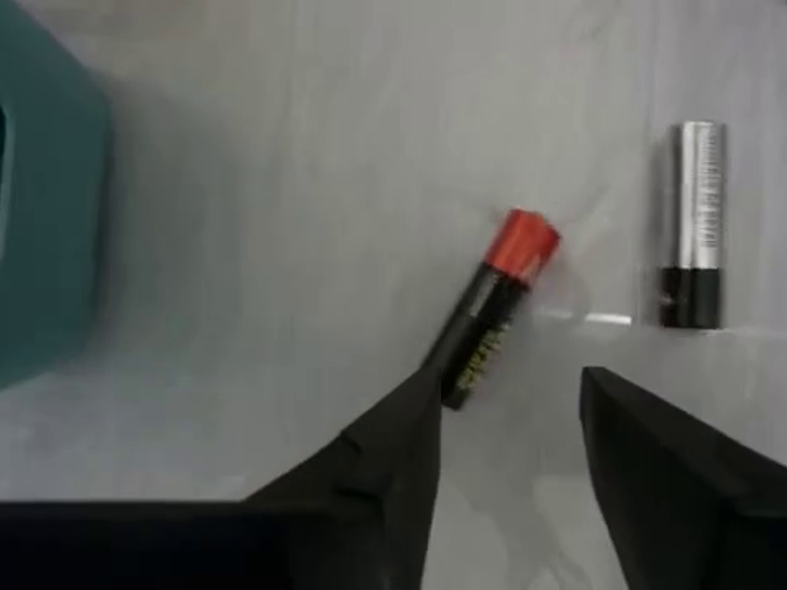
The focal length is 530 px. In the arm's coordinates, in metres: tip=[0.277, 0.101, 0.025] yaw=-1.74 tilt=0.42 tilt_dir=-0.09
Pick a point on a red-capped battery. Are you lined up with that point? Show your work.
Red-capped battery: at (491, 308)
Going straight down, the gripper lands at: (502, 383)
Gap right in the image ≈ -0.003 m
Gap up in the image ≈ 0.019 m
Image right, in the arm's axes = (cos(yaw), sin(yaw)) = (cos(-1.74), sin(-1.74)) = (-0.168, -0.986)
Image up, in the arm's axes = (-sin(yaw), cos(yaw)) = (0.986, -0.168)
Move = gap right × image right + gap up × image up = -0.003 × (-0.168, -0.986) + 0.019 × (0.986, -0.168) = (0.019, 0.000) m
New position = tip + move = (0.277, 0.101) + (0.019, 0.000) = (0.296, 0.101) m
Length of the move = √(0.019² + 0.000²) = 0.019 m
Lined up (within 0.02 m)? 0.019 < 0.02, so yes
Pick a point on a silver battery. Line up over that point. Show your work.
Silver battery: at (692, 225)
Going straight down, the gripper lands at: (502, 383)
Gap right in the image ≈ 0.043 m
Gap up in the image ≈ 0.037 m
Image right, in the arm's axes = (cos(yaw), sin(yaw)) = (cos(-1.74), sin(-1.74)) = (-0.168, -0.986)
Image up, in the arm's axes = (-sin(yaw), cos(yaw)) = (0.986, -0.168)
Move = gap right × image right + gap up × image up = 0.043 × (-0.168, -0.986) + 0.037 × (0.986, -0.168) = (0.029, -0.049) m
New position = tip + move = (0.277, 0.101) + (0.029, -0.049) = (0.306, 0.052) m
Length of the move = √(0.029² + (-0.049)²) = 0.057 m
Already lined up (within 0.02 m)? 0.057 ≥ 0.02, so no
